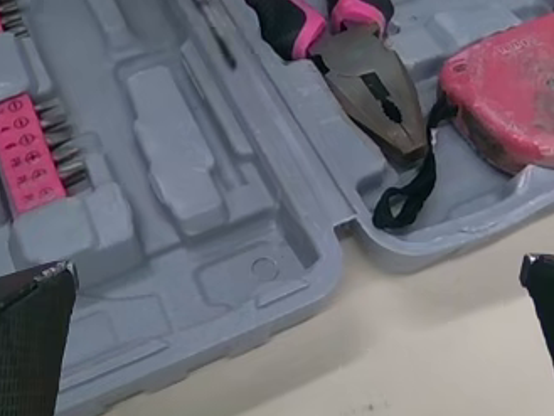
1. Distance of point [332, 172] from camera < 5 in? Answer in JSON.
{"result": false}
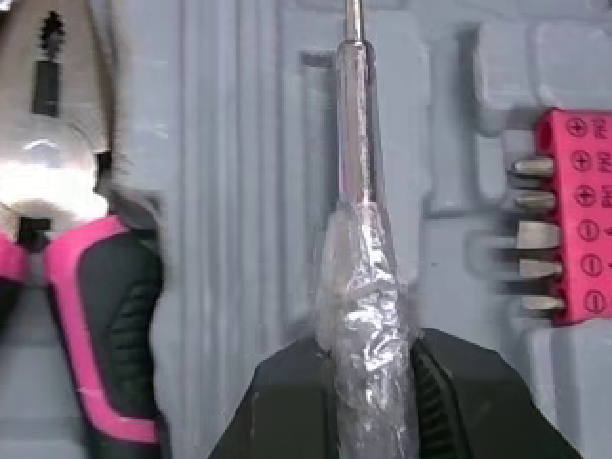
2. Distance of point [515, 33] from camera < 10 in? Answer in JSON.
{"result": true}
